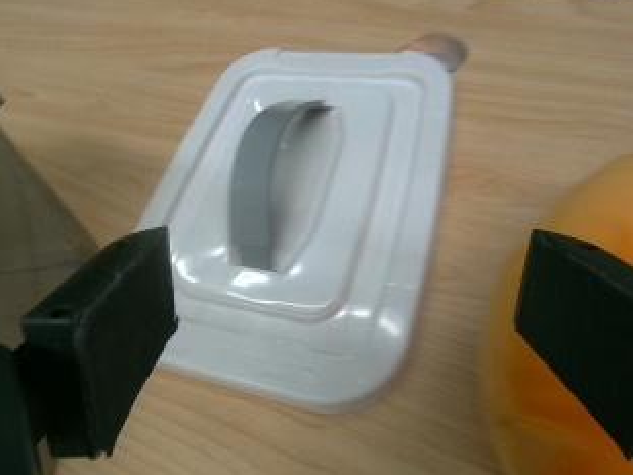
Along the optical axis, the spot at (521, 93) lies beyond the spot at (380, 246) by 5 centimetres.
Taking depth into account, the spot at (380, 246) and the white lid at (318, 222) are 4 centimetres apart.
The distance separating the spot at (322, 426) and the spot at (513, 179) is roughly 17 centimetres.
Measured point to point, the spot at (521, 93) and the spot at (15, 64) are 44 centimetres apart.
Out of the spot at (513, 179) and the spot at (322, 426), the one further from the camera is the spot at (513, 179).
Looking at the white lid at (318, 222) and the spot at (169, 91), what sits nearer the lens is the white lid at (318, 222).
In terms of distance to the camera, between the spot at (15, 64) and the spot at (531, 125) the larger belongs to the spot at (15, 64).
